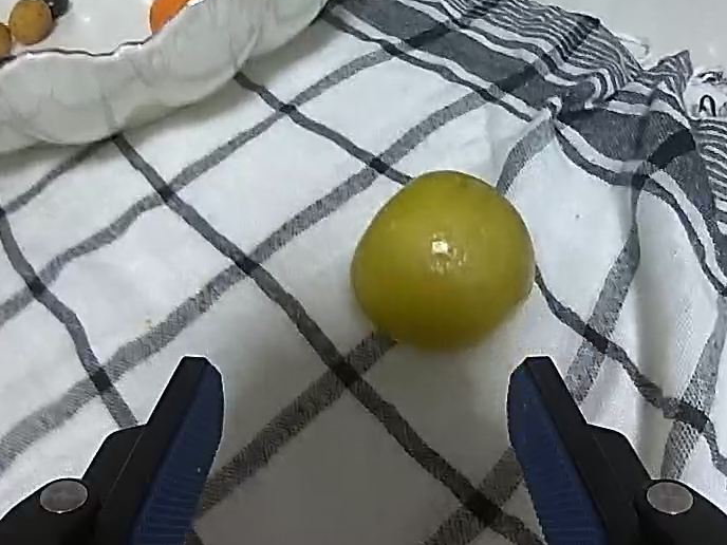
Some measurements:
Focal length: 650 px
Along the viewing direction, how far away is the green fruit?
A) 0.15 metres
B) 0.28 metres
A
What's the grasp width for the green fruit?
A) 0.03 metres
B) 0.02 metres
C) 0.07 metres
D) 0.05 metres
D
